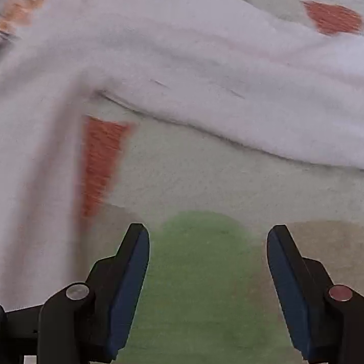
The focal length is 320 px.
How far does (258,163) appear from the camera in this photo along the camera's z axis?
0.172 metres

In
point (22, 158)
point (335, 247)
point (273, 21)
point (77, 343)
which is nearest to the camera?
point (77, 343)

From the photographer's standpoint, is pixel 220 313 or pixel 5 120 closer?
pixel 220 313

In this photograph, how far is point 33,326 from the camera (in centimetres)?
7.2

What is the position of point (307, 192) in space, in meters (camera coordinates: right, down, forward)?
(0.068, 0.006, 0.162)

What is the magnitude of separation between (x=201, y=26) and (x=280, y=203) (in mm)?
151

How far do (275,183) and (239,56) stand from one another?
0.311ft

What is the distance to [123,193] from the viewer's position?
16.7cm

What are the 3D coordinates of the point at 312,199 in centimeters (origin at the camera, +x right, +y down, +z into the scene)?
(7.0, 1.1, 15.9)

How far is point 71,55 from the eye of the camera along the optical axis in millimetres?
216

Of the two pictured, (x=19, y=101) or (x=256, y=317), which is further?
(x=19, y=101)

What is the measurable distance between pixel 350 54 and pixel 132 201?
19.1 centimetres

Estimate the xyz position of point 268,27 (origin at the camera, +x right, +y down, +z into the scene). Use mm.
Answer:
(67, -121, 219)

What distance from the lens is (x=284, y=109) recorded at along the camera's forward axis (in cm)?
18.6

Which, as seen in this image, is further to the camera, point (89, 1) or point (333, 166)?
point (89, 1)

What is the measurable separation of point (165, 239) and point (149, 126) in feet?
0.234

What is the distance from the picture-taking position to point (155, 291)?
0.144 meters

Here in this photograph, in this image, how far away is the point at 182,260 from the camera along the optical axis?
0.149 meters

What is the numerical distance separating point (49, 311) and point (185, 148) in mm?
125

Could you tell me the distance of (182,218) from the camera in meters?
0.160

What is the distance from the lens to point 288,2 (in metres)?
0.232

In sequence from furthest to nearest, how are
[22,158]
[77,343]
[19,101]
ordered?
[19,101]
[22,158]
[77,343]

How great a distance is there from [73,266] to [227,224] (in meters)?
0.080
